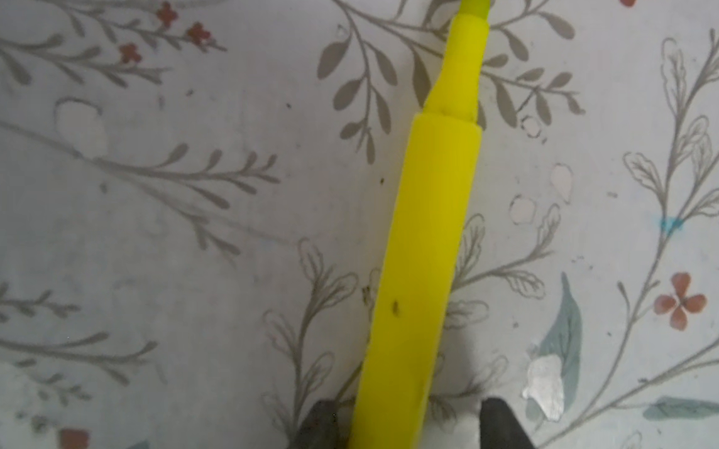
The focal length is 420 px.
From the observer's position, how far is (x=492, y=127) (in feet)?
0.303

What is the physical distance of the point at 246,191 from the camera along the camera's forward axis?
0.308 feet

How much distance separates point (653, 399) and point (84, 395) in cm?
13.5

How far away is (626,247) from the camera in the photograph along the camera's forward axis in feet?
0.324

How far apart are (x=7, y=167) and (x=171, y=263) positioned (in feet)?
0.114

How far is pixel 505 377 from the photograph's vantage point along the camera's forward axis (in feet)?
0.341

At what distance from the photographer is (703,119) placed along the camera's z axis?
93 mm

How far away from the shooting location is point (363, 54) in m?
0.089

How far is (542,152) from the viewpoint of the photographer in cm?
9.4

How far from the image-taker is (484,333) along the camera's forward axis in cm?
10.2

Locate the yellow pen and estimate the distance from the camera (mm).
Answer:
(420, 266), 84 mm

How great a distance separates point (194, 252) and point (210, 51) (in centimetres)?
3.9

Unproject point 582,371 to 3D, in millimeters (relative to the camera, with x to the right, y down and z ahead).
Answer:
(57, 35, 105)

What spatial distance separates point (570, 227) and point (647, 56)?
0.043 m

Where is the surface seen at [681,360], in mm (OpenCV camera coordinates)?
(86, 34, 105)
